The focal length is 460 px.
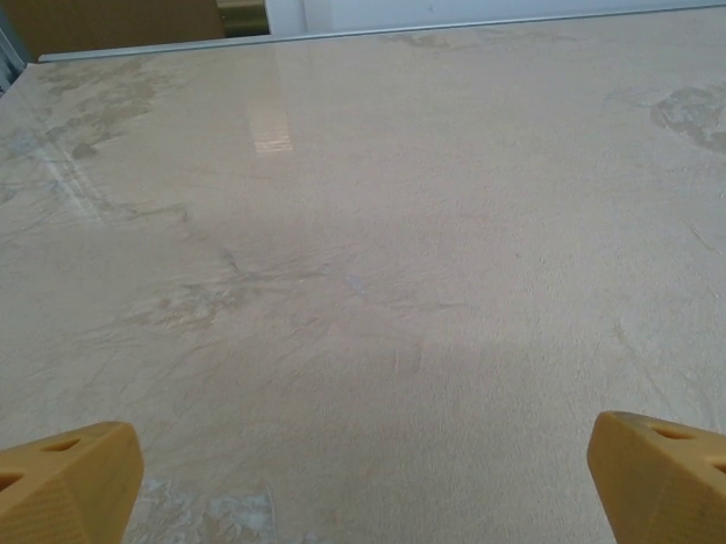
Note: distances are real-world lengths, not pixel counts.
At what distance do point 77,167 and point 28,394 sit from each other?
6.08 inches

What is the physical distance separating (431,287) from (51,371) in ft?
0.545

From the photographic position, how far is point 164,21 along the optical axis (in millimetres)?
442

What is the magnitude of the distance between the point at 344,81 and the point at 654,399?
10.63 inches

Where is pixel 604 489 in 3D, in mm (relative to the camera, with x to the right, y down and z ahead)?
(47, 43, 89)

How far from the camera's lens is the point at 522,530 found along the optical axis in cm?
14.3

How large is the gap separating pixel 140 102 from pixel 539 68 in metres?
0.288

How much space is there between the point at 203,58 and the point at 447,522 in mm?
367

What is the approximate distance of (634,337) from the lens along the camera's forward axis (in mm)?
184

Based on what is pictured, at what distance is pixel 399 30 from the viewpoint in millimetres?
373

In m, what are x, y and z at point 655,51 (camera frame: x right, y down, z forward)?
(0.214, -0.161, 0.331)

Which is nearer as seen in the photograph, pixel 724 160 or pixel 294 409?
pixel 294 409

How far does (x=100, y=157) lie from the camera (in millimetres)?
282

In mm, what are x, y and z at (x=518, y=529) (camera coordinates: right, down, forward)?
(49, 82, 144)

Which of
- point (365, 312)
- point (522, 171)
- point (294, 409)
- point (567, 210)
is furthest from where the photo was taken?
point (522, 171)

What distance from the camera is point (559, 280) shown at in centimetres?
20.5

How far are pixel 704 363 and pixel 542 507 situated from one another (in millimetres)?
89

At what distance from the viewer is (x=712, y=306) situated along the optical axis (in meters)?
0.192

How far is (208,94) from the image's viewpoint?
32.3 centimetres

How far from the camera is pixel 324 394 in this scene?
175 mm

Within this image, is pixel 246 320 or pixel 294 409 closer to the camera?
pixel 294 409

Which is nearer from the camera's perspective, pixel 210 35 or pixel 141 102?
pixel 141 102

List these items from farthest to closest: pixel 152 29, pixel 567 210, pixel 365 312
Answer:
pixel 152 29 → pixel 567 210 → pixel 365 312
